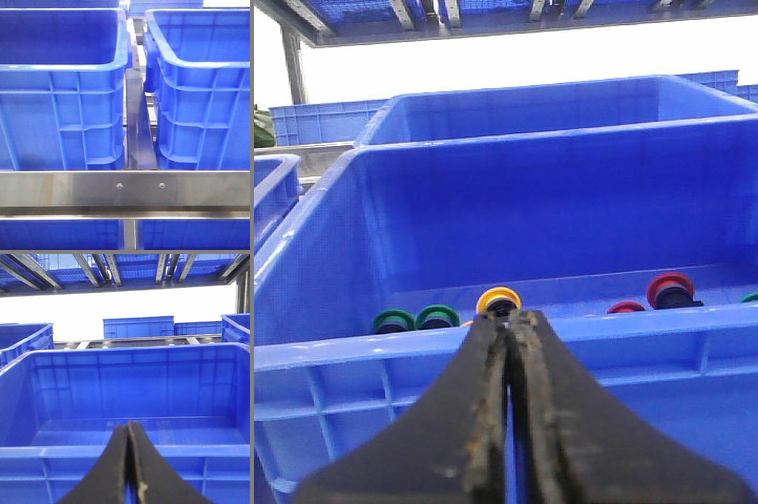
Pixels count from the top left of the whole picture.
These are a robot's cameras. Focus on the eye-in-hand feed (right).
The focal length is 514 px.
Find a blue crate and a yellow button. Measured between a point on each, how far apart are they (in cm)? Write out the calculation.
Blue crate: at (327, 352), depth ≈ 20.5 cm
Yellow button: at (497, 300), depth ≈ 42.5 cm
Difference across the image ≈ 6.4 cm
Depth difference = 42.5 − 20.5 = 22.0 cm
Straight-line distance = √(difference across the image² + depth difference²) = √(6.4² + 22.0²) = 22.9 cm
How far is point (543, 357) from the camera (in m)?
0.093
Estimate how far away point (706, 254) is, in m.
0.549
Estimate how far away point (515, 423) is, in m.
0.103
